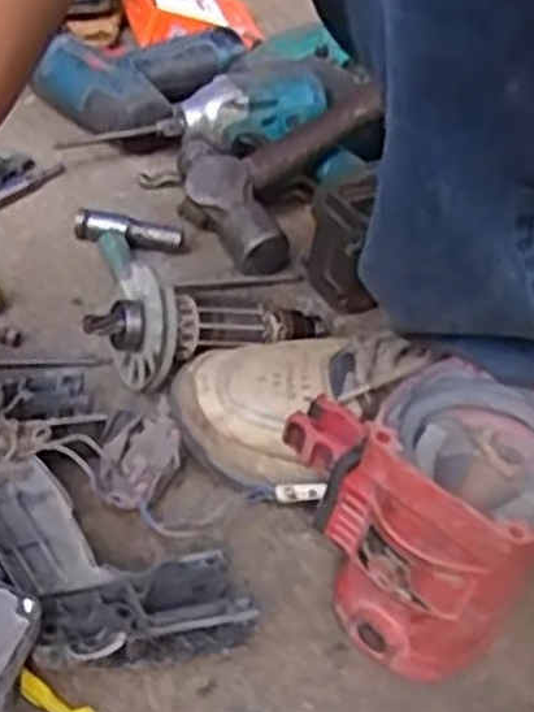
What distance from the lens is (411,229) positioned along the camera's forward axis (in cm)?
37.5

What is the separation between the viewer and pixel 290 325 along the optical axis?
63.4 cm

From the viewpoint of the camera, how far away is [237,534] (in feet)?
1.753

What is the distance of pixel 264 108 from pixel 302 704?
0.485m

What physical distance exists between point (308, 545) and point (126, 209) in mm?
322

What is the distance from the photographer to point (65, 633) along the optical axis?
0.415m

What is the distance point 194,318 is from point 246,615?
0.661 ft

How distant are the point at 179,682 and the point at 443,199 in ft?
0.856

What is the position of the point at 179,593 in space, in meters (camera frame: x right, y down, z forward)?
(-0.044, 0.118, 0.471)

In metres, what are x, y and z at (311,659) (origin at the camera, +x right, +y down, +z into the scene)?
(0.022, 0.157, 0.493)

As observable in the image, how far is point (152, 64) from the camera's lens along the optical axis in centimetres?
83.0

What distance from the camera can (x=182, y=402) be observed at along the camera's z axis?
54.6 cm

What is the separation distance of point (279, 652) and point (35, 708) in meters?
0.127

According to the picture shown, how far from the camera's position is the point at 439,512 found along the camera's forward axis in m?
0.402

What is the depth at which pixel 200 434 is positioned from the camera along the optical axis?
1.776ft

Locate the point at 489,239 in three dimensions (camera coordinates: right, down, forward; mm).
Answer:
(81, -42, 373)

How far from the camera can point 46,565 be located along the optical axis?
45.8 centimetres
